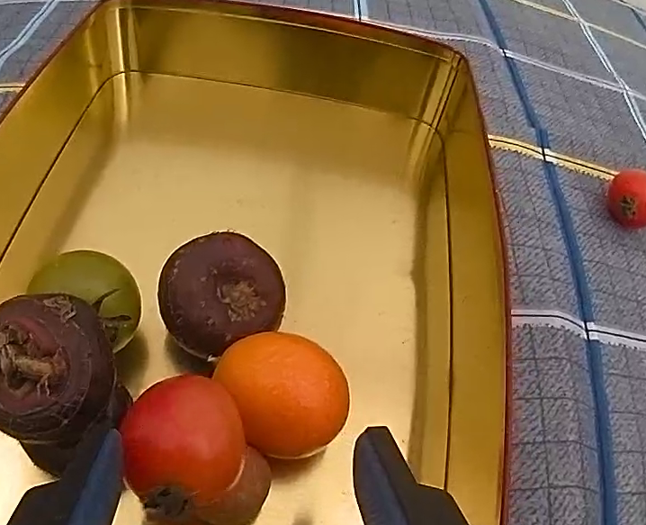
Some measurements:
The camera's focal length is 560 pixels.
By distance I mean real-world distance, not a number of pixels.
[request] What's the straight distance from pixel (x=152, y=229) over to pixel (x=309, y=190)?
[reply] 70 millimetres
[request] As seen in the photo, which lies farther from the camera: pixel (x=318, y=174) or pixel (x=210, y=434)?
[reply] pixel (x=318, y=174)
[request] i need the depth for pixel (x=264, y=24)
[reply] 245 millimetres
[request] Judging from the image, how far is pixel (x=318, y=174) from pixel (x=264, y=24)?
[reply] 78 millimetres
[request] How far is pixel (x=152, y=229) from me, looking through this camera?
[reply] 212 millimetres
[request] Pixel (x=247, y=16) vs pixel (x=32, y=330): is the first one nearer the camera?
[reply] no
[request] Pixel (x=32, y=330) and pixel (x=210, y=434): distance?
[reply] 52 millimetres
